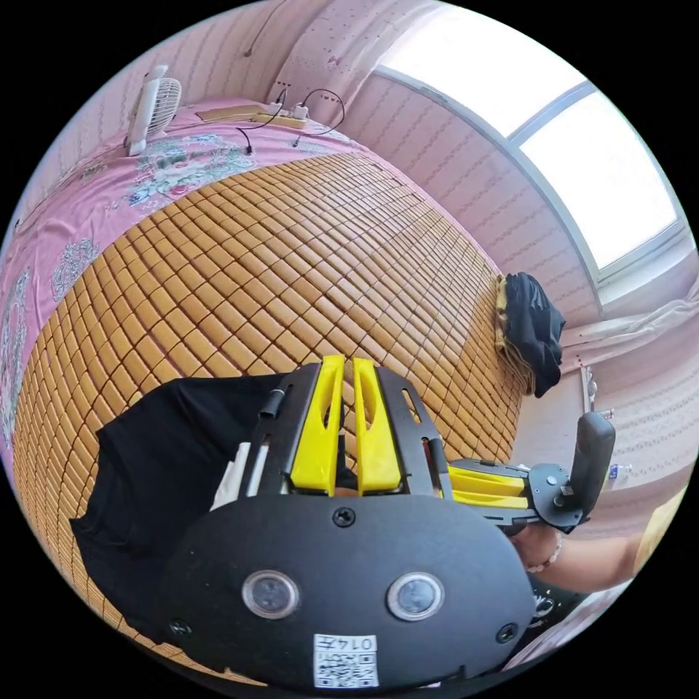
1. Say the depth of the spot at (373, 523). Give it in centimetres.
It's 4.4 centimetres away.
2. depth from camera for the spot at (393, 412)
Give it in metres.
I'd say 0.084 metres.
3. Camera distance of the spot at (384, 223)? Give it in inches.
Roughly 13.5 inches.
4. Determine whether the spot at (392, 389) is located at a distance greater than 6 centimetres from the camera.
Yes.
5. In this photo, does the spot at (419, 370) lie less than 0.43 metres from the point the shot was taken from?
Yes.
